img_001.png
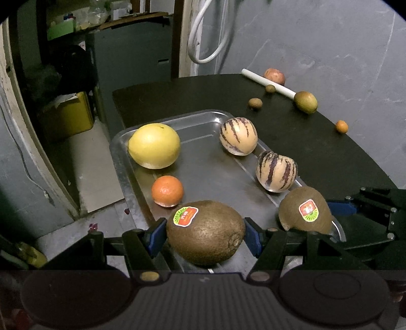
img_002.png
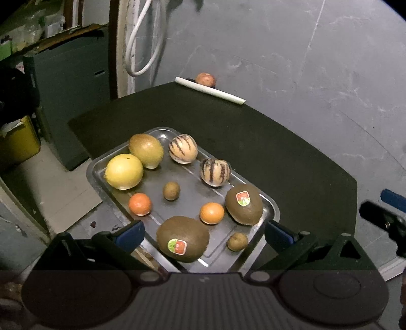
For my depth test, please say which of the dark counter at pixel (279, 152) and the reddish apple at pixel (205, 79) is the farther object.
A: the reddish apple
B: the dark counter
A
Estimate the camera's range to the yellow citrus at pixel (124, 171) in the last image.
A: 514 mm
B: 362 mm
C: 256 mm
C
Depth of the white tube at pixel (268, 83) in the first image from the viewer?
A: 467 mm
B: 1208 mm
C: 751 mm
A
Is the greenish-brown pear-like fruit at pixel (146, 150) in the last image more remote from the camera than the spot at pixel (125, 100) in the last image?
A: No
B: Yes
A
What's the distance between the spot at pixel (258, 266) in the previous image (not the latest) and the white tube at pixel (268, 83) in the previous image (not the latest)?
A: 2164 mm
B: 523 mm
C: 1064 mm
B
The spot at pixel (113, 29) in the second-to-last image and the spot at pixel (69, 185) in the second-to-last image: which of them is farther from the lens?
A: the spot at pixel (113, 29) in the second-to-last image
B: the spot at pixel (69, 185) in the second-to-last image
B
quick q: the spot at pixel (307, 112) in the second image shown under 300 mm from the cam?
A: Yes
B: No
B
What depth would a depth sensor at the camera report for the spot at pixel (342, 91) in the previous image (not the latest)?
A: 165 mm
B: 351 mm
B
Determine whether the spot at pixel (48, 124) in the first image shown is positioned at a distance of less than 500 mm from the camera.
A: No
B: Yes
A
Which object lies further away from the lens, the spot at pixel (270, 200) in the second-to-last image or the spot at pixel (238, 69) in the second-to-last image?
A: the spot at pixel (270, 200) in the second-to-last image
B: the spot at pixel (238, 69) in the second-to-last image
B
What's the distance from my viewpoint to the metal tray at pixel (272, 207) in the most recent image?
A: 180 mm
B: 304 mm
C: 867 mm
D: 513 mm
B
